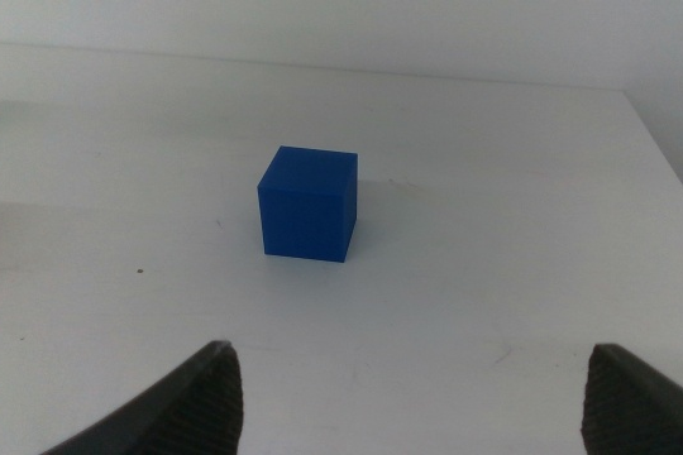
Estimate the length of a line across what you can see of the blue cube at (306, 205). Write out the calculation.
Actual size ≈ 7.0 cm
Edges: (301, 257), (312, 150)
Size in pixels = sqrt((312 - 301)^2 + (257 - 150)^2) = 108 px
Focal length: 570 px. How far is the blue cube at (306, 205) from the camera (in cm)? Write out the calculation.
Distance from the camera = focal length * actual size / size in pixels = 570 * 7.0 / 108 = 36.9 cm
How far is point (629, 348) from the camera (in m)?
0.325
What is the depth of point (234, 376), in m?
0.111
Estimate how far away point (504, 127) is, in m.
0.542
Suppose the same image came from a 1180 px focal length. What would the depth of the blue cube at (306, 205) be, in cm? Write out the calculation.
Distance from the camera = focal length * actual size / size in pixels = 1180 * 7.0 / 108 = 76.5 cm
